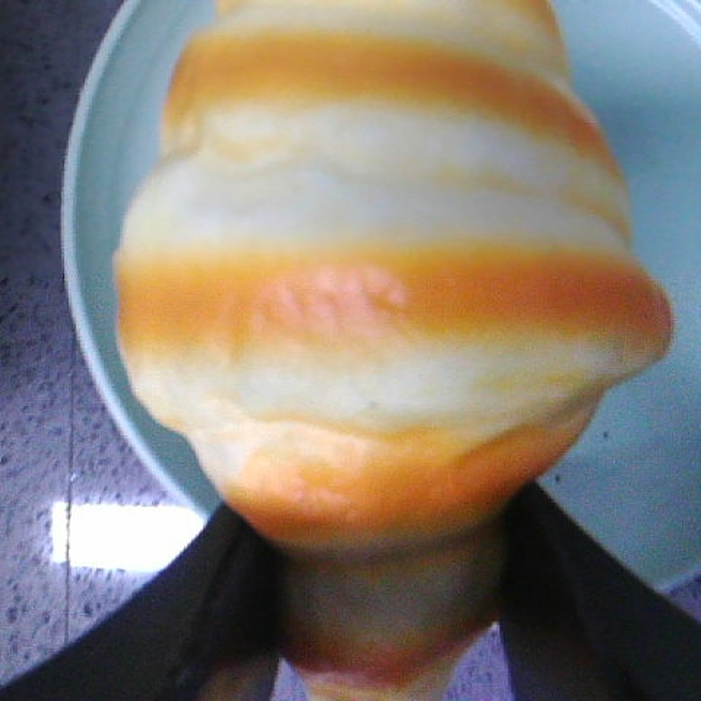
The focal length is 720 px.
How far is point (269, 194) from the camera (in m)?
0.08
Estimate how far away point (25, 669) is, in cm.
20.5
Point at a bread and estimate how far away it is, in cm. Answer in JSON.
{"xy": [389, 298], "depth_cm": 7.3}
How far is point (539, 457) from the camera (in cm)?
8.9
